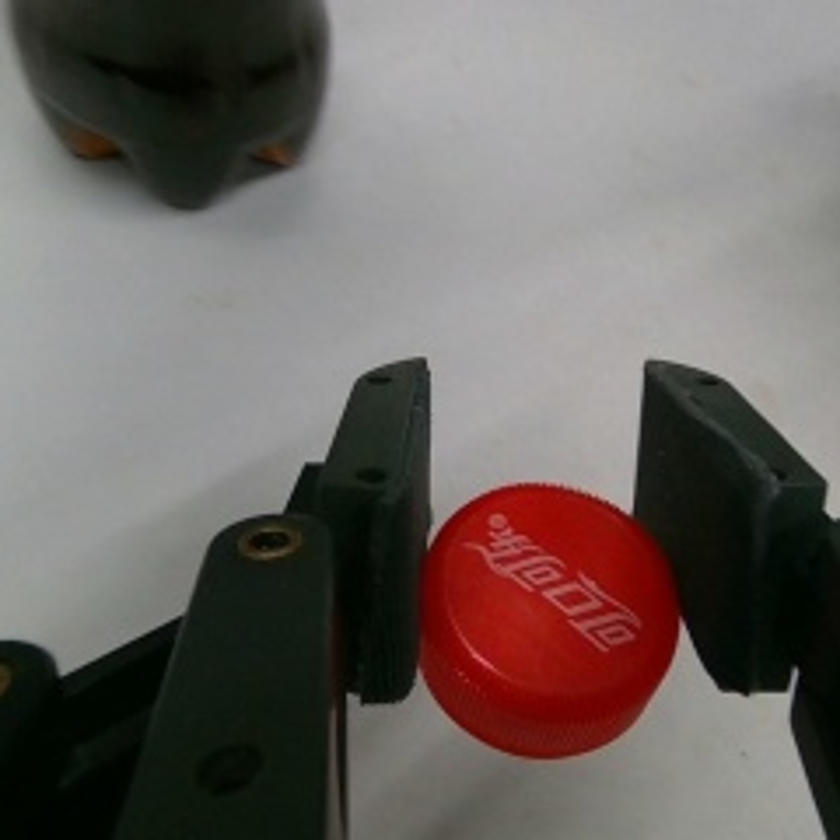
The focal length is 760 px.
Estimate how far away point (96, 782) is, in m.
0.064
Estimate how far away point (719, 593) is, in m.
0.087
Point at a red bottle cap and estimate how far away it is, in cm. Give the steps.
Position in the image: (547, 621)
Endpoints: (551, 484), (551, 757)
Span in the image = 757 - 484 = 273 px
True span ~ 3.2 cm
Distance from the camera = focal length * true span / span in the image = 760 * 3.2 / 273 = 8.9 cm
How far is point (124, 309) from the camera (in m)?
0.149
